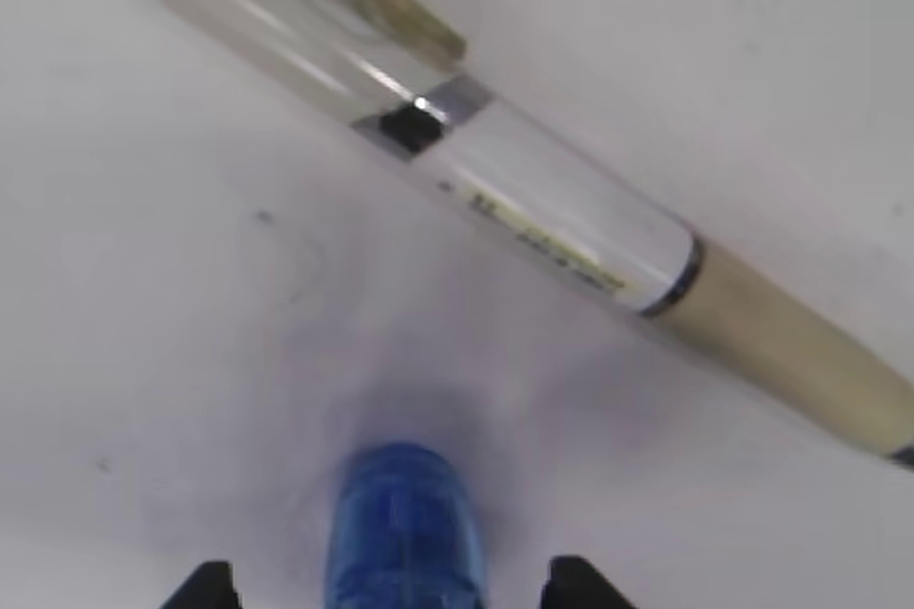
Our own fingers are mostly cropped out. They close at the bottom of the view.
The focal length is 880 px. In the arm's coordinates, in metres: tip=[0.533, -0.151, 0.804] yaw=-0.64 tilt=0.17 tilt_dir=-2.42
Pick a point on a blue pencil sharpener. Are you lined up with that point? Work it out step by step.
Blue pencil sharpener: pixel (403, 608)
Spot straight below the gripper: (384, 586)
Gap right in the image ≈ 0.002 m
Gap up in the image ≈ 0.014 m (measured parallel to the ground, though from here the point appears below the landing spot)
Image right, in the arm's axes = (cos(yaw), sin(yaw)) = (cos(-0.64), sin(-0.64)) = (0.802, -0.597)
Image up, in the arm's axes = (-sin(yaw), cos(yaw)) = (0.597, 0.802)
Move = gap right × image right + gap up × image up = 0.002 × (0.802, -0.597) + 0.014 × (0.597, 0.802) = (0.010, 0.010) m
Target = tip + move = (0.533, -0.151) + (0.010, 0.010) = (0.543, -0.141) m
Length of the move = √(0.010² + 0.010²) = 0.014 m
Lined up (within 0.02 m)? 0.014 < 0.02, so yes
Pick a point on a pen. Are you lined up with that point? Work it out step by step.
Pen: pixel (609, 255)
Spot straight below the gripper: (384, 586)
Gap right in the image ≈ 0.025 m
Gap up in the image ≈ 0.045 m
Image right, in the arm's axes = (cos(yaw), sin(yaw)) = (cos(-0.64), sin(-0.64)) = (0.802, -0.597)
Image up, in the arm's axes = (-sin(yaw), cos(yaw)) = (0.597, 0.802)
Move = gap right × image right + gap up × image up = 0.025 × (0.802, -0.597) + 0.045 × (0.597, 0.802) = (0.047, 0.021) m
Target = tip + move = (0.533, -0.151) + (0.047, 0.021) = (0.580, -0.130) m
Length of the move = √(0.047² + 0.021²) = 0.051 m
Lined up (within 0.02 m)? 0.051 ≥ 0.02, so no
